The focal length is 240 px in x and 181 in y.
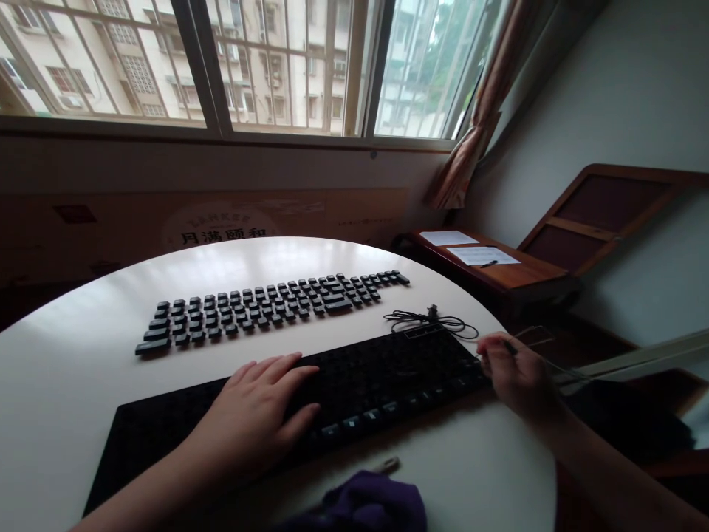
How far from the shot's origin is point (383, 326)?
0.400m

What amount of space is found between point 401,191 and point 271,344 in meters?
1.603

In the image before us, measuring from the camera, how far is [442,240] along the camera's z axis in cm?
142.5

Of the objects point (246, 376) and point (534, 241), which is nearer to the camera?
point (246, 376)

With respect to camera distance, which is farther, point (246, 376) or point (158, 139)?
point (158, 139)

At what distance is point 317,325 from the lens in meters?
0.394

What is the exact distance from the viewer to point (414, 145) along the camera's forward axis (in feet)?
4.767

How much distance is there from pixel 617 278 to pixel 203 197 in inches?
81.33

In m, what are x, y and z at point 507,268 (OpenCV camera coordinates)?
(0.730, 0.017, 1.191)

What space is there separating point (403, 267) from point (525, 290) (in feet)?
2.572

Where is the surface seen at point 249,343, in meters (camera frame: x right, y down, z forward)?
(-0.157, 0.155, 0.341)

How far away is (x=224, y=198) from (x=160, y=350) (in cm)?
112.6

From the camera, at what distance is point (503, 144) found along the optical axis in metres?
1.461

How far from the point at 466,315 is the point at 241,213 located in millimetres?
1233

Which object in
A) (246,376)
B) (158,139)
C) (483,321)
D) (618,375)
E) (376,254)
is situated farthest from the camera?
(158,139)

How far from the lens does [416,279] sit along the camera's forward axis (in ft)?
1.799

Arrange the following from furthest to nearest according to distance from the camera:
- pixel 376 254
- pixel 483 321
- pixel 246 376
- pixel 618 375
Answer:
1. pixel 618 375
2. pixel 376 254
3. pixel 483 321
4. pixel 246 376

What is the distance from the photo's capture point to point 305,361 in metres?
0.306

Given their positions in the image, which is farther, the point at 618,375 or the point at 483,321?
the point at 618,375

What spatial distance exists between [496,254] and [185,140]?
1678 mm

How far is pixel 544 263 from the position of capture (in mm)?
1251

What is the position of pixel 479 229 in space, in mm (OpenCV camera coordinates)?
(785, -305, 1562)

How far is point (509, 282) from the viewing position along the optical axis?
3.525ft
